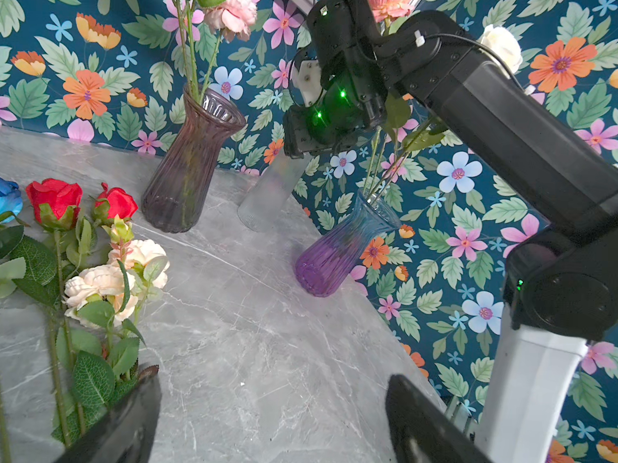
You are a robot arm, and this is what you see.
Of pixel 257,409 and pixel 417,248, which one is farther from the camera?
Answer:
Pixel 417,248.
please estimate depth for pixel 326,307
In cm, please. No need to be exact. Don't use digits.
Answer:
Sixty centimetres.
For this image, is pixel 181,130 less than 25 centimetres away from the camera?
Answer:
No.
